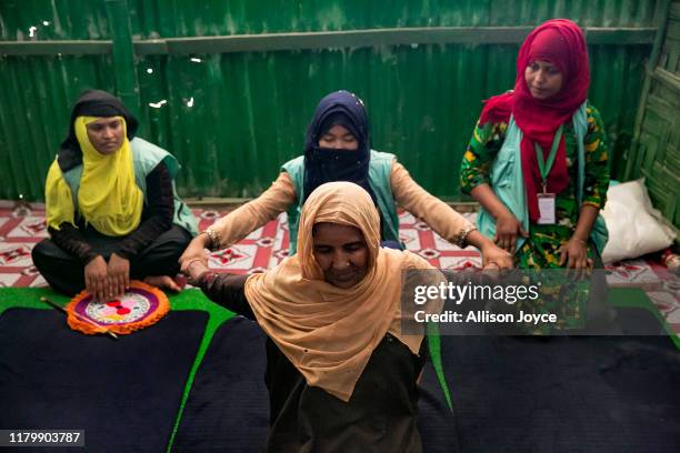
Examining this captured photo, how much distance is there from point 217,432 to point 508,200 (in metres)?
1.61

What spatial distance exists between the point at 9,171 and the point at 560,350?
406cm

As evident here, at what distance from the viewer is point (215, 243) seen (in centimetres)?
234

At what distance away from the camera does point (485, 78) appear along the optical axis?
411cm

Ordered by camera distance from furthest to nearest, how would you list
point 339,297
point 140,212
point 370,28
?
point 370,28, point 140,212, point 339,297

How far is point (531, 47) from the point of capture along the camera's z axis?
254cm

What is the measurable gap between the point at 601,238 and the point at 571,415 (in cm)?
93

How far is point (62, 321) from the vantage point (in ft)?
10.2

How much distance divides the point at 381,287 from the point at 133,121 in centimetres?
197

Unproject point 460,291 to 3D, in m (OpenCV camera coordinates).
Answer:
(0.44, 0.24, 2.21)

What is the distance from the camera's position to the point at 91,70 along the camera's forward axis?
4.20 metres

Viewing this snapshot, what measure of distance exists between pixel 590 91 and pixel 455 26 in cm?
102

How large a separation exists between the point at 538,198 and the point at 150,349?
1937 mm

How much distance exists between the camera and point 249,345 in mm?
2902

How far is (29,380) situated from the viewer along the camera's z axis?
2.69m

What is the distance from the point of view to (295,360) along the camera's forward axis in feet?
6.24

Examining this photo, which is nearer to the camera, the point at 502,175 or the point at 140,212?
the point at 502,175

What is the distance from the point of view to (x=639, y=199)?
150 inches

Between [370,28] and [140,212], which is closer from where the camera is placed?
[140,212]

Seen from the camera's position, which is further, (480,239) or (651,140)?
(651,140)

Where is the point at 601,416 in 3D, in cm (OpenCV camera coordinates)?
(103, 75, 240)

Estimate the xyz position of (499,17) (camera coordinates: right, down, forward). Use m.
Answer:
(1.03, -1.36, 3.94)

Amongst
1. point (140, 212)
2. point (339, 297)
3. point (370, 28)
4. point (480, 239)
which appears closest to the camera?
point (339, 297)
